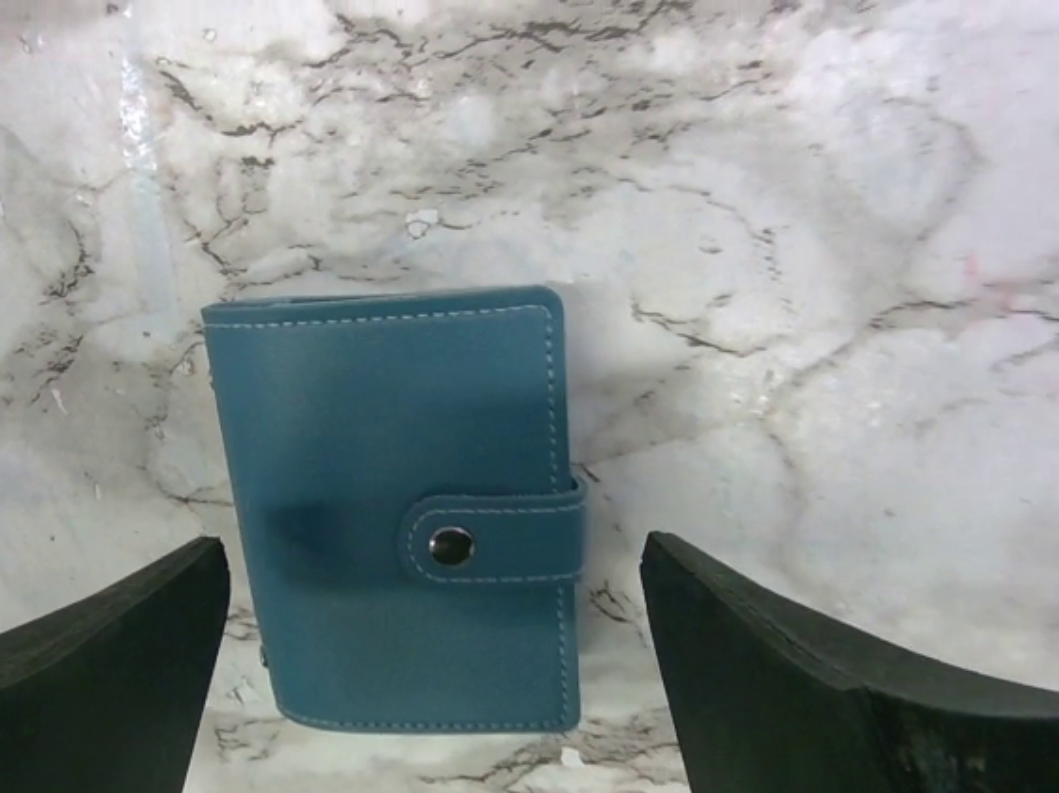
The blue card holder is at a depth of 15.5 cm.
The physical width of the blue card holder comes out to 7.5 cm.
